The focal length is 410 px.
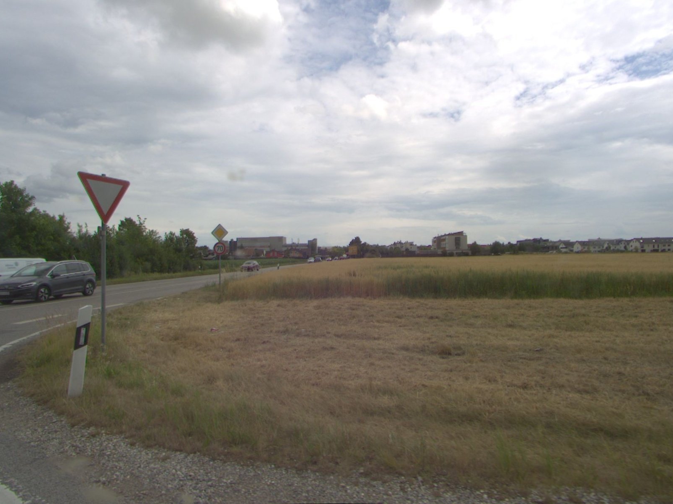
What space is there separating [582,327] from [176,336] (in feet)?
29.2

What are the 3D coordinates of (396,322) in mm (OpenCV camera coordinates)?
(1446, 1633, 9920)

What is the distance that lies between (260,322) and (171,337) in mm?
2043

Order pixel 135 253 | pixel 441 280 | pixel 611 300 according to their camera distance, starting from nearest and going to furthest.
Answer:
pixel 611 300 < pixel 441 280 < pixel 135 253

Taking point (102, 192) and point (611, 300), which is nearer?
point (102, 192)

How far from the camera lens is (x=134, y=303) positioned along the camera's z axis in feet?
43.8

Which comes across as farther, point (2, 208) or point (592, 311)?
point (2, 208)

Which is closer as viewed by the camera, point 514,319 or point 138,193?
point 138,193

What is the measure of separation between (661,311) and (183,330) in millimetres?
12739

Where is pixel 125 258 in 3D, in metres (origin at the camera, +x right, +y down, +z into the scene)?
(-23.58, 0.71, 46.17)

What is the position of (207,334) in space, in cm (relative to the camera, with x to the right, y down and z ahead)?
(-256, 159, 818)

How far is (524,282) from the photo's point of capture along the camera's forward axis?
638 inches

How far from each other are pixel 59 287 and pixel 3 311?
16.5 feet

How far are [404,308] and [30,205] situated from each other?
34.9 m

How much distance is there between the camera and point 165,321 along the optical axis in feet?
33.0

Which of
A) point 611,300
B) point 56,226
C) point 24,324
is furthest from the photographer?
point 56,226

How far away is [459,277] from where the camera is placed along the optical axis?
16197mm

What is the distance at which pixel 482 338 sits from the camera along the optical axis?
26.8 ft

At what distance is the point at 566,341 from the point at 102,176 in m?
8.84

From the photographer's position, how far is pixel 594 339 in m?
8.17

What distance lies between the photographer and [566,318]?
10599 millimetres

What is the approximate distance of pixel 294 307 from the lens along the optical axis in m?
12.7

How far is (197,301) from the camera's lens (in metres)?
14.6
